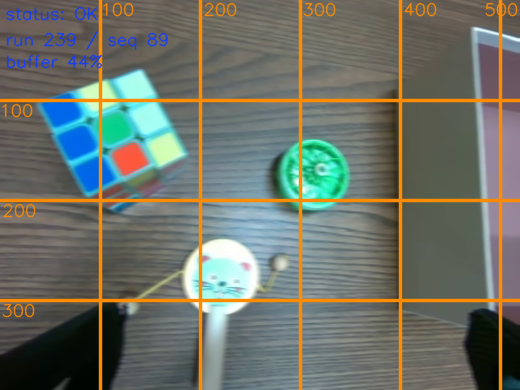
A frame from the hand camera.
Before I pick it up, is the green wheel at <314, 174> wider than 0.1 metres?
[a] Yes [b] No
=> [b] No
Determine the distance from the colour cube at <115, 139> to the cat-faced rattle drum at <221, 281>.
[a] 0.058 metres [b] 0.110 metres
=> [b] 0.110 metres
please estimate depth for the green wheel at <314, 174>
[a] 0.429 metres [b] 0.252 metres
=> [b] 0.252 metres
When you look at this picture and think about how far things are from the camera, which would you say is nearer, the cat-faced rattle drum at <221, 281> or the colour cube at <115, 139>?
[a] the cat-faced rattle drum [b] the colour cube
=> [b] the colour cube
